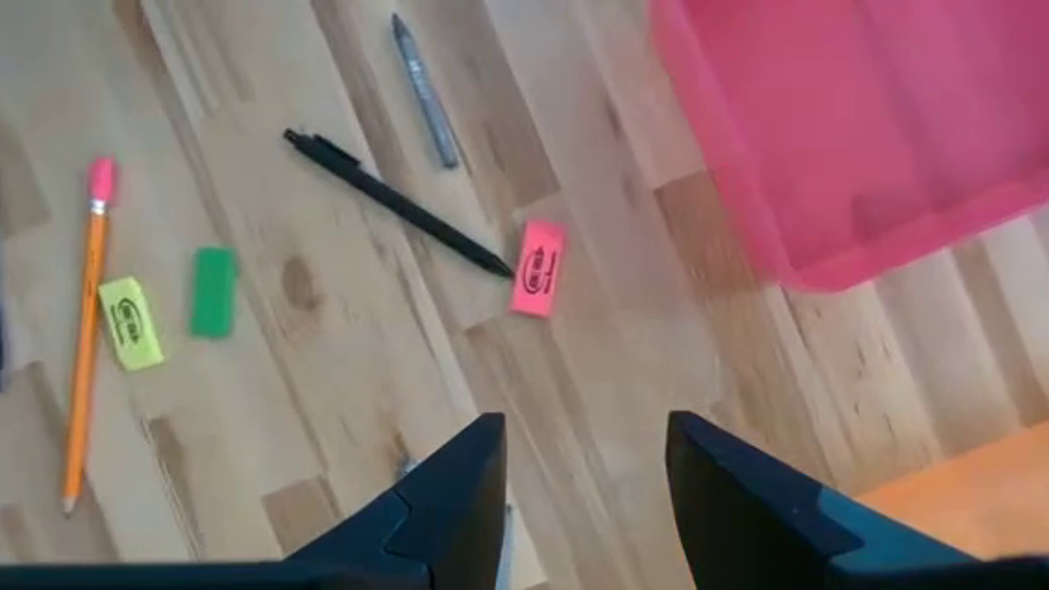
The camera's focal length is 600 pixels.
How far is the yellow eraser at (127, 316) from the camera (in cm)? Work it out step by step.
Actual span ≈ 5.1 cm
Edges: (116, 280), (143, 369)
Span in pixels = sqrt((143 - 116)^2 + (369 - 280)^2) = 93 px
Depth = focal length * actual span / span in pixels = 600 * 5.1 / 93 = 32.9 cm
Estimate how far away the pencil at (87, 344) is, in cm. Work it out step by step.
Actual span ≈ 19.5 cm
Edges: (72, 508), (104, 160)
Span in pixels = sqrt((104 - 72)^2 + (508 - 160)^2) = 349 px
Depth = focal length * actual span / span in pixels = 600 * 19.5 / 349 = 33.5 cm
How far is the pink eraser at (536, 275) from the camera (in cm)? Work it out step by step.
Actual span ≈ 5.1 cm
Edges: (529, 315), (547, 221)
Span in pixels = sqrt((547 - 529)^2 + (315 - 221)^2) = 96 px
Depth = focal length * actual span / span in pixels = 600 * 5.1 / 96 = 31.9 cm
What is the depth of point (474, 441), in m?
0.091
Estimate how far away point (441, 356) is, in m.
0.326
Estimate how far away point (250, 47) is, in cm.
32.5
